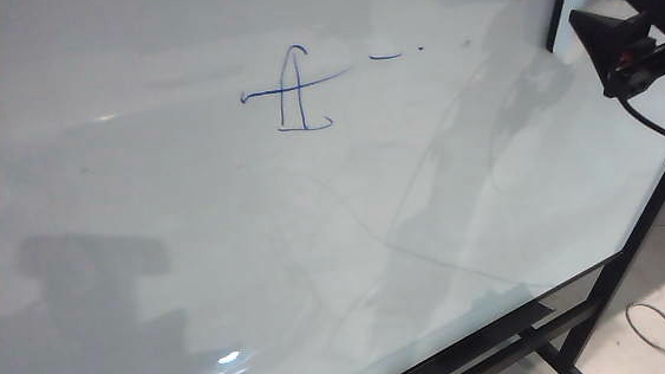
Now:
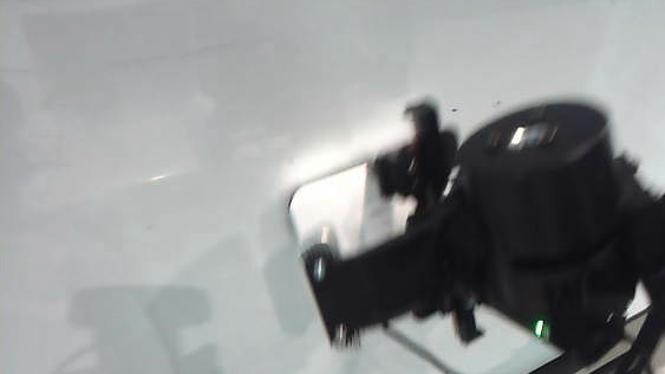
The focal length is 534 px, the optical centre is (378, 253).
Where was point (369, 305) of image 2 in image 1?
moved
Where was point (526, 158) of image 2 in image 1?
moved
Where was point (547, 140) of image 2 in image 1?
moved
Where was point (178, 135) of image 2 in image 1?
[124, 68]
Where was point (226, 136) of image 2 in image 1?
[177, 71]
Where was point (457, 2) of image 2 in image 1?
out of view
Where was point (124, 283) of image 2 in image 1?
[69, 231]
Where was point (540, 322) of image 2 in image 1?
moved
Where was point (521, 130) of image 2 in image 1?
moved
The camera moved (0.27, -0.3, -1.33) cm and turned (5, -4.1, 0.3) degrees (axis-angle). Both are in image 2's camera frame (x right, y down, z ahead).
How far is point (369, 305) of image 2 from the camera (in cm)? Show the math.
Same point in image 1: it moved, so can't triangulate
Depth by eye ≈ 31.7 cm
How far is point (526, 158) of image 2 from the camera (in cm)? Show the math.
Same point in image 1: it moved, so can't triangulate
Depth by eye ≈ 21.0 cm
